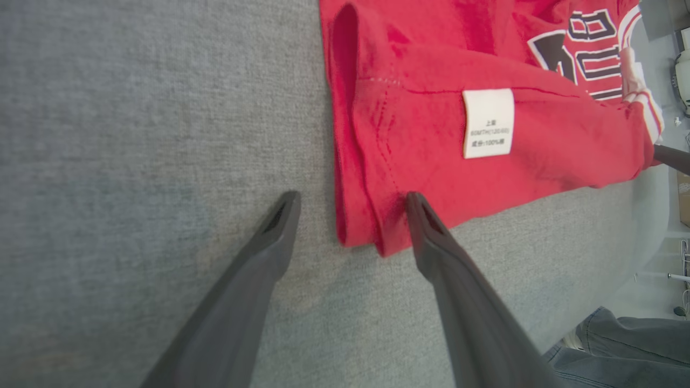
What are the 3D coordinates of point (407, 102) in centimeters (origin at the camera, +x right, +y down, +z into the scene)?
(2.7, -3.6, 11.4)

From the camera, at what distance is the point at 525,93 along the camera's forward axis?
0.134 metres

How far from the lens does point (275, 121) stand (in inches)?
3.67

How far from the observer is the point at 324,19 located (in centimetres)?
10.2

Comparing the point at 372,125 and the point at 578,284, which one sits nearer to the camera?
the point at 372,125

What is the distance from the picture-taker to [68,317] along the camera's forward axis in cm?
6.8

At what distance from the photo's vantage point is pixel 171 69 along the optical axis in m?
0.079

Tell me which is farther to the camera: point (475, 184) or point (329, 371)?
point (475, 184)

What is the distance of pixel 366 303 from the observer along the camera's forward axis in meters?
0.113

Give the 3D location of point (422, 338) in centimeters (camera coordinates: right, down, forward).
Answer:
(3.9, 7.7, 13.1)

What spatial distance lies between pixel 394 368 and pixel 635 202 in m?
0.365

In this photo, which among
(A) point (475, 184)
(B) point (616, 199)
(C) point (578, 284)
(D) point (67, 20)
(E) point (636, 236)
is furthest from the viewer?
(E) point (636, 236)

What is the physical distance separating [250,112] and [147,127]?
31 mm

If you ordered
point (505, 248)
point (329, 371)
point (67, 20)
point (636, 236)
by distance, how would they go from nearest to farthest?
point (67, 20)
point (329, 371)
point (505, 248)
point (636, 236)

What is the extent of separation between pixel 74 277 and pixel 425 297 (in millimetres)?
133

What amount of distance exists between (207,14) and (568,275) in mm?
288

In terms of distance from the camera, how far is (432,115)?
119mm

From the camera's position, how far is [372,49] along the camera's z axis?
9.1 cm

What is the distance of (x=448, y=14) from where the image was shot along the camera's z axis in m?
0.130

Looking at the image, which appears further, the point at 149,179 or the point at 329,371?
the point at 329,371

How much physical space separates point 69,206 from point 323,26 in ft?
0.332

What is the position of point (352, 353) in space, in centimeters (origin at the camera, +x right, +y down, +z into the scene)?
(0.3, 7.3, 11.2)

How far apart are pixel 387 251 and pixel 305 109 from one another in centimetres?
6.5
